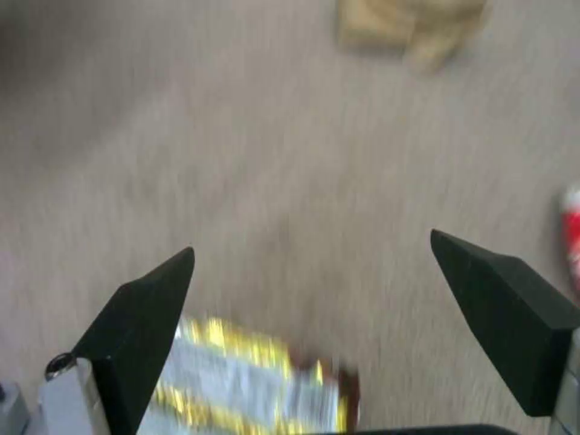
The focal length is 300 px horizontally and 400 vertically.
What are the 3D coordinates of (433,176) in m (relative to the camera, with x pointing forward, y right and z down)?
(0.315, 0.152, -0.030)

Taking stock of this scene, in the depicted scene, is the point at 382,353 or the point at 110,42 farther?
the point at 110,42

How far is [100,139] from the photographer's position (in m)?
0.331

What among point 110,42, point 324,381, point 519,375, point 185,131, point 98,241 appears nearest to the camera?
point 519,375

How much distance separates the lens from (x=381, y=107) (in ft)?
1.171

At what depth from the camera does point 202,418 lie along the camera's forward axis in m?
0.212

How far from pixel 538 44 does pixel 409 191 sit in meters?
0.298

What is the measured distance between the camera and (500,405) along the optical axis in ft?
0.736

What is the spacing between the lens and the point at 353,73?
15.09 inches

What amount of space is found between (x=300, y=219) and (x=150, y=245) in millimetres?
142

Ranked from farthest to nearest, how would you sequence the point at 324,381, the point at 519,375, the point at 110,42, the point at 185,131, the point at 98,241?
the point at 110,42 > the point at 185,131 > the point at 98,241 > the point at 324,381 > the point at 519,375

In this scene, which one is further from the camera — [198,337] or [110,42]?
[110,42]

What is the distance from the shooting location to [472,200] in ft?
0.994

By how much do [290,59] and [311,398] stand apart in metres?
0.311

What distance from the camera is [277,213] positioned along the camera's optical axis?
0.962ft

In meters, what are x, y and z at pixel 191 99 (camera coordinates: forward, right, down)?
(0.360, -0.120, -0.104)

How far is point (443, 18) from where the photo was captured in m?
0.372

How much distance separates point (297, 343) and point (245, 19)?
355 mm

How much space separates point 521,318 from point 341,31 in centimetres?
38.2

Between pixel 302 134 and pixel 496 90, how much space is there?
0.255 metres

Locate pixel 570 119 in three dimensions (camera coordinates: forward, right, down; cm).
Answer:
(35.2, 33.4, -8.4)

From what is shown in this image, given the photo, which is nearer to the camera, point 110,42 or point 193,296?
point 193,296

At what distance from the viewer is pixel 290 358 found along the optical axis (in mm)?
229
